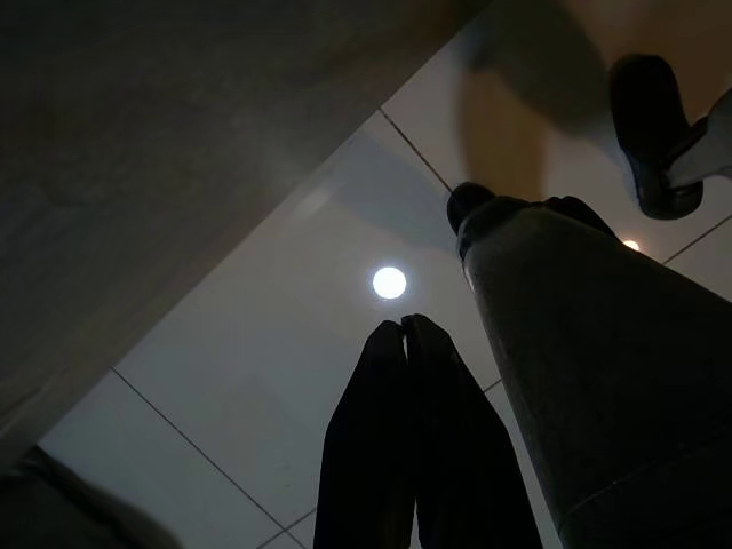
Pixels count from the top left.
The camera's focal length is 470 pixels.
Tell me how far into the scene point (467, 16) sits, measured from the camera.
I'd estimate 49.8 cm.

Which object has the greater depth, point (132, 523) or point (324, 261)?
Point (132, 523) is further.

What is the distance between point (467, 16) and point (324, 261), measured point to point?
The distance is about 34.5 cm.

Is the gap between the camera and point (313, 209) smaller than 30 cm?
No.

Does point (309, 235) fall at a range of less than 30 cm from the camera?
No.

Find the depth of point (76, 477).
Its depth is about 81.1 cm.

What's the distance from my viewpoint to point (683, 81)?
About 55.4 cm.

Please compute the straight-line distance between point (313, 209) and point (76, 477).
The distance is about 65.8 cm.

